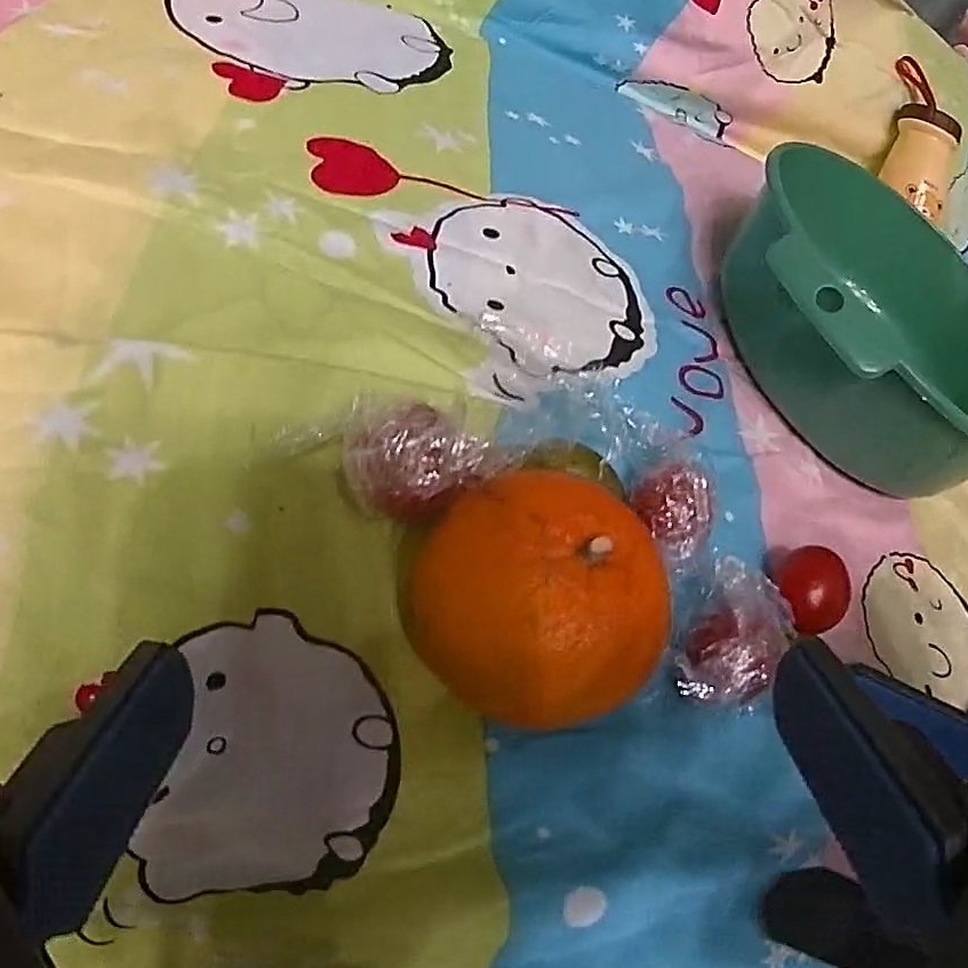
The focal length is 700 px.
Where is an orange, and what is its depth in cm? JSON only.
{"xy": [537, 586], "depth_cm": 14.8}
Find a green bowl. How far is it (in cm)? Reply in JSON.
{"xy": [862, 322], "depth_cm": 24.3}
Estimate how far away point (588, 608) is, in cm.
14.7
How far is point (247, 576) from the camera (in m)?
0.164
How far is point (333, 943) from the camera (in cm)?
12.0
